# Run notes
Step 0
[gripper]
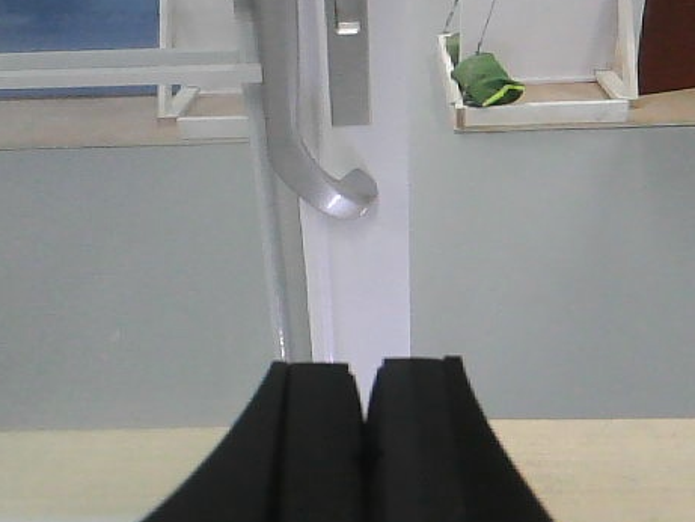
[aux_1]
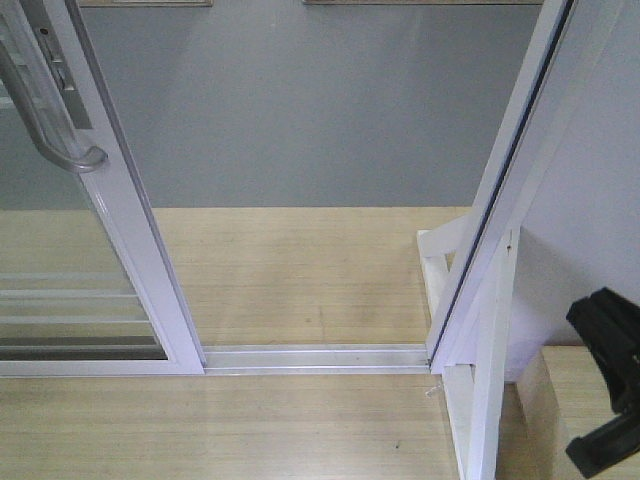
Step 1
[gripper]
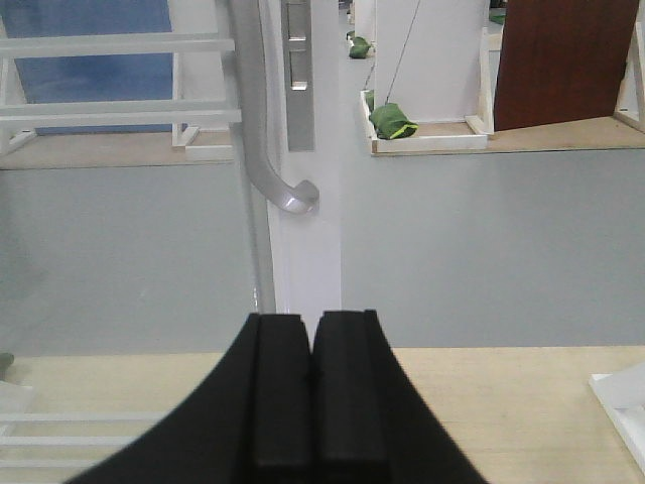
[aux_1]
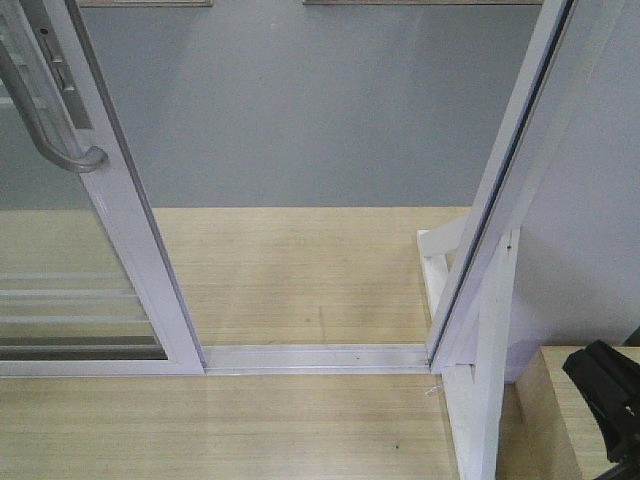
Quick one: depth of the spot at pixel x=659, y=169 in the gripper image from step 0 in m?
2.37
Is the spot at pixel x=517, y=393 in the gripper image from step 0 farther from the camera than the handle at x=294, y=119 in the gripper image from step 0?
yes
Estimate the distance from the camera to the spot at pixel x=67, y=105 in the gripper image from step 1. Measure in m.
0.49
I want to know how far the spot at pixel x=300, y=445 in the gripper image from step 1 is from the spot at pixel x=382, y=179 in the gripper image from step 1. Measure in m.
2.45
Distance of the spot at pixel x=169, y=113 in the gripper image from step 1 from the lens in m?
0.48
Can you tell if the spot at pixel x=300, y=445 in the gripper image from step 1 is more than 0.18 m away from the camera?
no
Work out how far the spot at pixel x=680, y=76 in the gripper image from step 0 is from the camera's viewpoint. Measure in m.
2.96
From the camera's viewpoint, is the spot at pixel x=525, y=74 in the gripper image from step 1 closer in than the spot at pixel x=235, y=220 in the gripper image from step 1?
no
